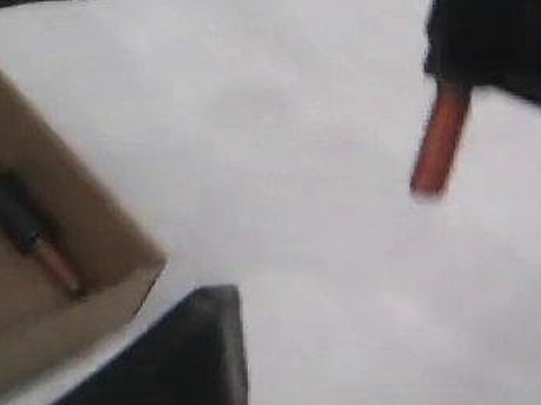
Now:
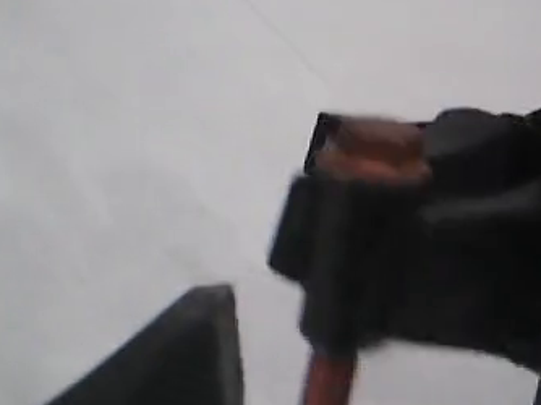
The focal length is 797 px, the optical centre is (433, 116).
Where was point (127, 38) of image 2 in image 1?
[400, 97]
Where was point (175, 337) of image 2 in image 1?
on the gripper
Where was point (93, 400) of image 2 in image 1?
on the gripper
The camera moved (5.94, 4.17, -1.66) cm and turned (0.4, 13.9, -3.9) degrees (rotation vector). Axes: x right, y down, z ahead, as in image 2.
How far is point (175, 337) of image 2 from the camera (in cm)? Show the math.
Same point in image 1: it moves with the camera, so can't triangulate
Estimated depth ≈ 9.7 cm
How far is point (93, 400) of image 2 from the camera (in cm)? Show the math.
Same point in image 1: it moves with the camera, so can't triangulate
Estimated depth ≈ 8.4 cm
